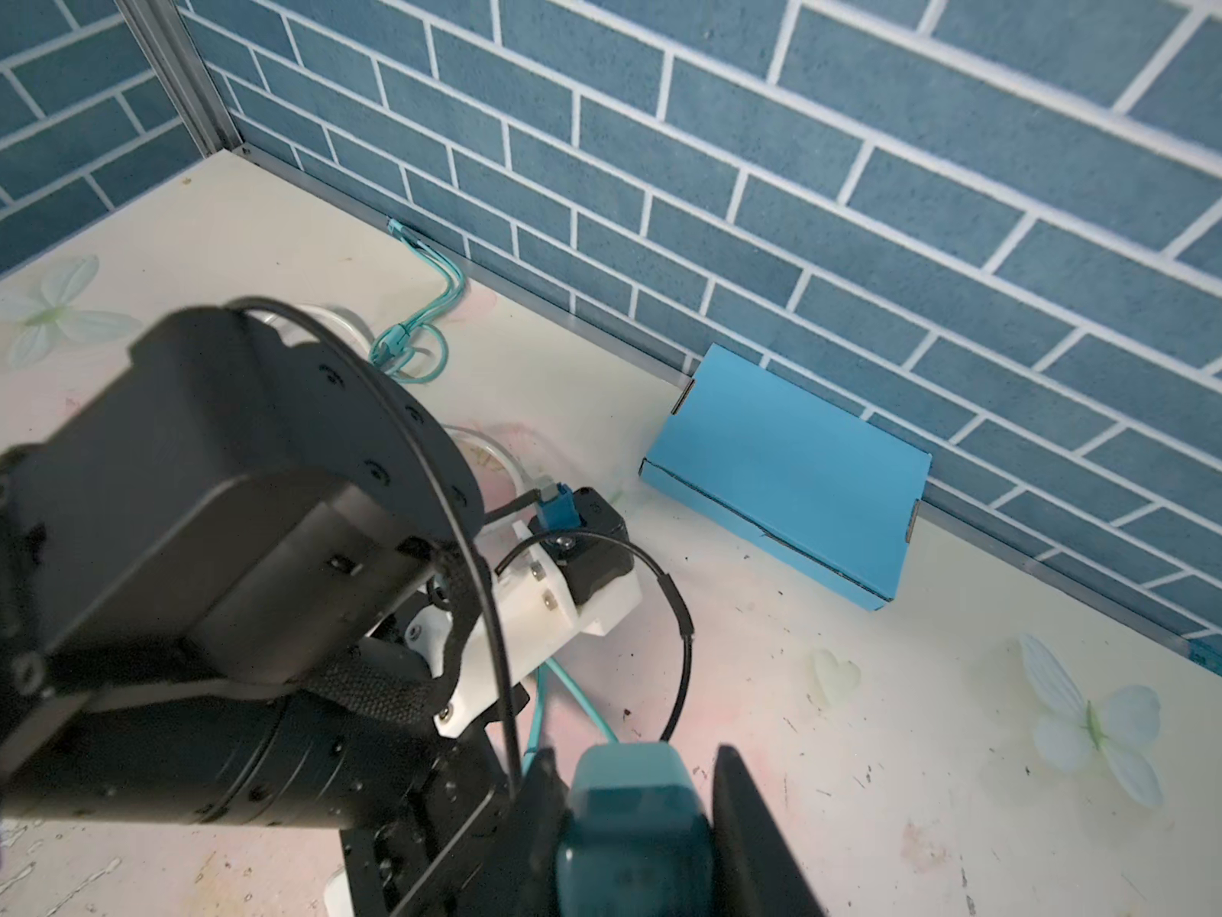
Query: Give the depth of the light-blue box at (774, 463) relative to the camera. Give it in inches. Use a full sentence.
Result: Measured from the camera, the light-blue box at (774, 463) is 16 in away.
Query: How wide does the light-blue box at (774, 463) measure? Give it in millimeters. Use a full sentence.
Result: Edge to edge, the light-blue box at (774, 463) spans 133 mm.
